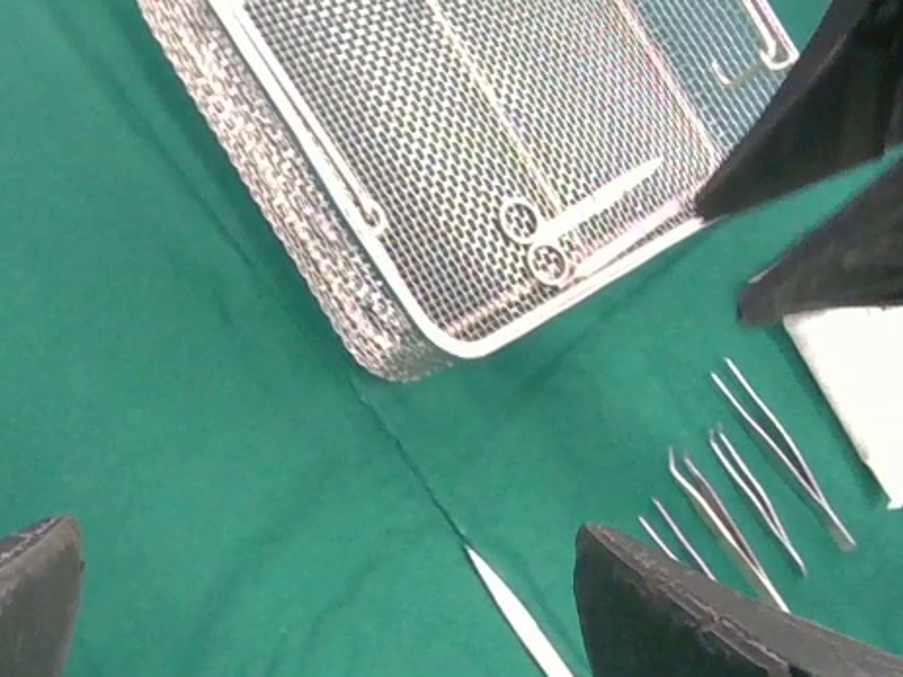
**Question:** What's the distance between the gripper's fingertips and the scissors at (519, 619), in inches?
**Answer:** Around 11 inches, I'd say.

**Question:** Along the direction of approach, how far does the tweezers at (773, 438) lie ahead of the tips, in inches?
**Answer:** Roughly 9 inches ahead of the tips.

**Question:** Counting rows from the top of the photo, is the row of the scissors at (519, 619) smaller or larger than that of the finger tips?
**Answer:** The row number is larger for the scissors at (519, 619).

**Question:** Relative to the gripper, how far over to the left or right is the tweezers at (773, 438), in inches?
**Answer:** Roughly 10 inches to the right.

